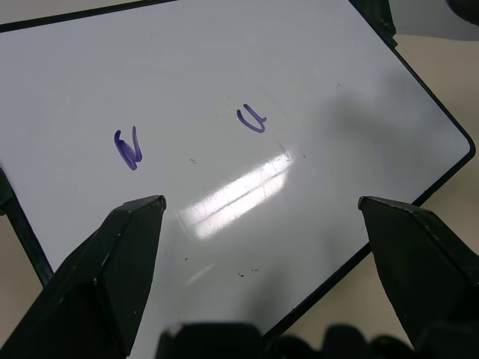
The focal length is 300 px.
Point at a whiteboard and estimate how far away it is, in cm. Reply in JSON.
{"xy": [263, 218], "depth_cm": 15.3}
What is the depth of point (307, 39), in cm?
21.9
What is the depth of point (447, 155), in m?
0.214
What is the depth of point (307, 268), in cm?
14.9
